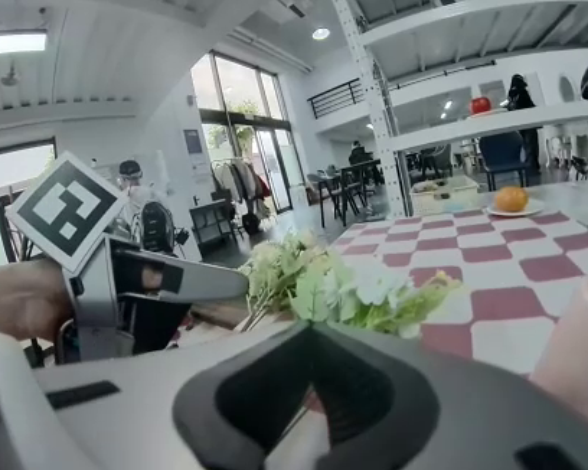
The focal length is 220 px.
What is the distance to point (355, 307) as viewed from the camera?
0.594ft

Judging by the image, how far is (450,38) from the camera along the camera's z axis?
580 millimetres

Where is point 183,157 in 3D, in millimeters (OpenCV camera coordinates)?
(-1882, -1269, 3382)

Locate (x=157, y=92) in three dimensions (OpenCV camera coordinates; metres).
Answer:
(-1.903, -1.879, 2.390)

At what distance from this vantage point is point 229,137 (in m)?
4.357

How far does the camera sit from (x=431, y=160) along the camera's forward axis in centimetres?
198.0

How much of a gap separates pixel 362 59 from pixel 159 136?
351.6 cm

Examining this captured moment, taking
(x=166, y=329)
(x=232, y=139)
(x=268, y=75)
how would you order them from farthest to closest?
(x=268, y=75) > (x=232, y=139) > (x=166, y=329)

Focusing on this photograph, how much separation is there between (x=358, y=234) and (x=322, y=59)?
7.005 m

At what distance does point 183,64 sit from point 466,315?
3147 mm

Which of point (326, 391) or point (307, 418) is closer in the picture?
point (326, 391)

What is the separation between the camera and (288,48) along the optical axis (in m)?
4.691

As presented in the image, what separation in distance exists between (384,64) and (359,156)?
3.385 m

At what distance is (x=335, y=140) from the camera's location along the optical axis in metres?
6.356

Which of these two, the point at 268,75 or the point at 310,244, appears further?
the point at 268,75

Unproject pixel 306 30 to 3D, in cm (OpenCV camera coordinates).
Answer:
(19.0, -510.5, 415.8)

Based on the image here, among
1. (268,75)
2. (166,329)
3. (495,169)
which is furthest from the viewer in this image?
(268,75)

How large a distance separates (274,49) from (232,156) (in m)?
3.098

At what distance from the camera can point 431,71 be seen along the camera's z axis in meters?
0.901

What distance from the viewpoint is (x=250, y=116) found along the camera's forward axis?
4.765m

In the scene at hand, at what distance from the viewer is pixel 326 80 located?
552.0 cm

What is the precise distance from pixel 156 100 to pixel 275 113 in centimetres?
351.6

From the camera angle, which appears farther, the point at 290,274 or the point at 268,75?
the point at 268,75
